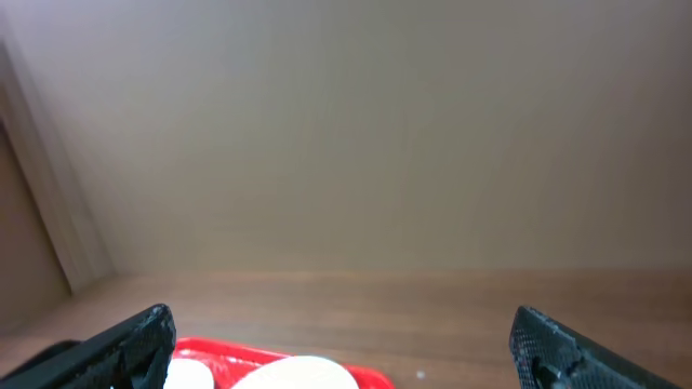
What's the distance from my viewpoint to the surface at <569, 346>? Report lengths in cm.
7.2 cm.
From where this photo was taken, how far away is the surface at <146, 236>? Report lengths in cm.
89.8 cm.
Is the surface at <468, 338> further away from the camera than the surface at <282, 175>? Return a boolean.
False
